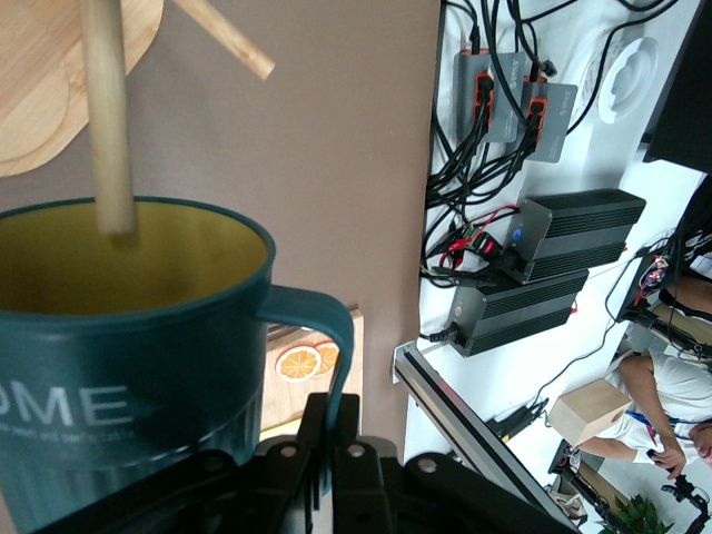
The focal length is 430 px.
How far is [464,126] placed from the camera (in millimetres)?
478

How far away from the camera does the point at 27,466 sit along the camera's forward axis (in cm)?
10.4

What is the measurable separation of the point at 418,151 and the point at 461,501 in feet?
1.411

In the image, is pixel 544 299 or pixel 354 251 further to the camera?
pixel 544 299

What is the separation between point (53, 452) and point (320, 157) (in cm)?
36.4

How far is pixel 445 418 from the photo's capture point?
0.566m

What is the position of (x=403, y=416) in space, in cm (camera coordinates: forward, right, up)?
(76.9, 7.8, -25.8)

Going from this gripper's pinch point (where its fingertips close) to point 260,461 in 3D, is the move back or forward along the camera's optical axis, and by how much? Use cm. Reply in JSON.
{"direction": "back", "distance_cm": 5.1}

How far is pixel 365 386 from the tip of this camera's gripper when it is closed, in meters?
0.506

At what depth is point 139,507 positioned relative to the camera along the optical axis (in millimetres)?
93

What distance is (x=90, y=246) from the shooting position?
0.152 meters

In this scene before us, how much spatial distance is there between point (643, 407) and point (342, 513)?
1823mm

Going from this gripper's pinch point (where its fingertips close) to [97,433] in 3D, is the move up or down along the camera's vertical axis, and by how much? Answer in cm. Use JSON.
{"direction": "up", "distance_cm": 2.5}

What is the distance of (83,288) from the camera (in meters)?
0.155

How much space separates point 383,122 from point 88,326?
1.307 feet

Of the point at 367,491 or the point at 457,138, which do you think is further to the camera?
the point at 457,138

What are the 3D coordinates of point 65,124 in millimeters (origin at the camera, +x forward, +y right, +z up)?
(303, -209, 105)

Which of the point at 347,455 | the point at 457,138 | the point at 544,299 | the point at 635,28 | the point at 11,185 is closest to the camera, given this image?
the point at 347,455

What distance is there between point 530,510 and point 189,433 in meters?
0.084

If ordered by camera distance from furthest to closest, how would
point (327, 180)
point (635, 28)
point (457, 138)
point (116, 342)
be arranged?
point (635, 28) → point (457, 138) → point (327, 180) → point (116, 342)

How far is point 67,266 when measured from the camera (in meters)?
0.150

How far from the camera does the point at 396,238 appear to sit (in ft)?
1.752

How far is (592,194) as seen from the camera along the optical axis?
67.8 centimetres

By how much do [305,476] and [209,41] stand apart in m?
0.333

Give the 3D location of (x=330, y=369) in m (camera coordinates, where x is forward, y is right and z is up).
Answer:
(0.574, -0.038, -0.130)

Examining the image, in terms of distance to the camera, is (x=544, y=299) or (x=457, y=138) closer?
(x=457, y=138)

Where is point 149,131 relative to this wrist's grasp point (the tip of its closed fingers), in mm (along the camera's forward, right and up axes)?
(177, -157, 174)
